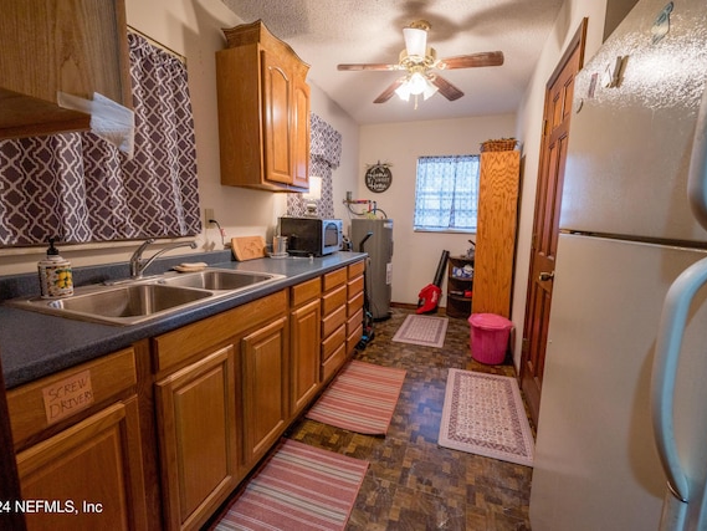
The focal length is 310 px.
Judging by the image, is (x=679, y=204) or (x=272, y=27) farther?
(x=272, y=27)

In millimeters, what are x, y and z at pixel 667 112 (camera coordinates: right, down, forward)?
(507, -246, 486)

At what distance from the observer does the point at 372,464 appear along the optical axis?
155 cm

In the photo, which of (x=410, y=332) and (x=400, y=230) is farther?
(x=400, y=230)

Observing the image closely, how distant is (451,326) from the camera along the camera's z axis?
3.59 m

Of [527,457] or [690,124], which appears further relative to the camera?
[527,457]

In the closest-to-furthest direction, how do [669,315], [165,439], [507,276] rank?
[669,315]
[165,439]
[507,276]

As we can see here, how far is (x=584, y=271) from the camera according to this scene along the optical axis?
2.60ft

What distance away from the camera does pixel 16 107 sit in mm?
634

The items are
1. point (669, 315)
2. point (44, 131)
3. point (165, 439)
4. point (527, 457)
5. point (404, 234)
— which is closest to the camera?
point (669, 315)

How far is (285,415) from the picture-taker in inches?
64.6

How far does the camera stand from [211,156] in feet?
6.29

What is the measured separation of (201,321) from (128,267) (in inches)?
25.8

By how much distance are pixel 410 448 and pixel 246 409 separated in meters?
0.91

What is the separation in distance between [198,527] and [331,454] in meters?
0.66

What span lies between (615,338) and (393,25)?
7.25 ft

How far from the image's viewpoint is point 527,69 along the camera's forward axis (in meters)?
2.51

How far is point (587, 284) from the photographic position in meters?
0.77

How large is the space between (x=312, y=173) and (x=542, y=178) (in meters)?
1.95

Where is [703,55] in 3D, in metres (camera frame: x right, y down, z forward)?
(0.48, -0.28, 0.41)

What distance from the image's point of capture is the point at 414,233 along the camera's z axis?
4.18 metres

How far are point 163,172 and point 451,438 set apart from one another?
2.08 meters

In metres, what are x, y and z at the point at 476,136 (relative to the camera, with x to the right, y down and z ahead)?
(1.51, -1.58, 3.76)
